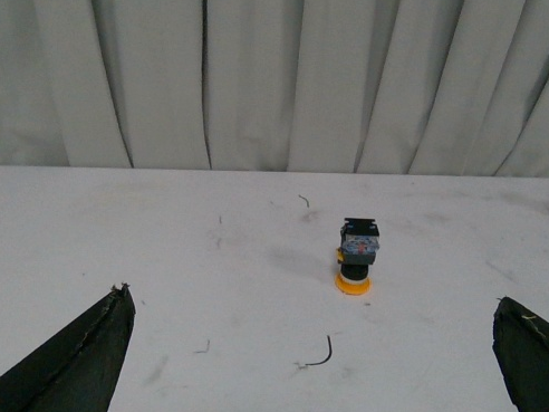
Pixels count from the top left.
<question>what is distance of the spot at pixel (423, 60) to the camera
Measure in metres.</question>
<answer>0.593m</answer>
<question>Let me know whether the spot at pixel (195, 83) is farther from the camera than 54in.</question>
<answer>No</answer>
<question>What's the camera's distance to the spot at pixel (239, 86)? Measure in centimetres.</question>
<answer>61.3cm</answer>
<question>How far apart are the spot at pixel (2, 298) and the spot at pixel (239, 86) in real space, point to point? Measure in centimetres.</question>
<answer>38.4cm</answer>
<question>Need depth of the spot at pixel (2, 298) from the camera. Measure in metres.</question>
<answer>0.450m</answer>
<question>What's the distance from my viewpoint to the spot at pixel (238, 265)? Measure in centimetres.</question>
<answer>51.1cm</answer>
